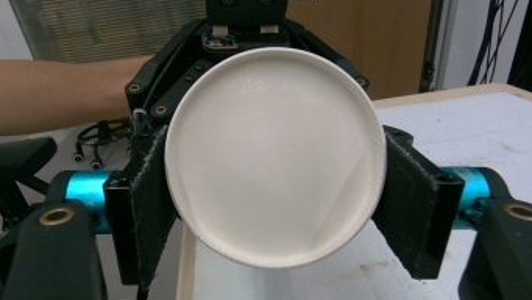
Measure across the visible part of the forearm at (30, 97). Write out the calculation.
Real size ≈ 7.6 cm
Edges: (29, 59), (31, 134)
Apparent size = √((31 - 29)² + (134 - 59)²) = 75 px
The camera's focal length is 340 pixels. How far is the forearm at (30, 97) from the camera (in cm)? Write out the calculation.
Depth = focal length × real size / apparent size = 340 × 7.6 / 75 = 34.5 cm
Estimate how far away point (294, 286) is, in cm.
27.1
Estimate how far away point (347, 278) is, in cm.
27.0
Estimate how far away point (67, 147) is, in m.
2.385
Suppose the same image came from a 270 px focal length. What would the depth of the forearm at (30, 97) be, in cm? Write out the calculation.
Depth = focal length × real size / apparent size = 270 × 7.6 / 75 = 27.4 cm
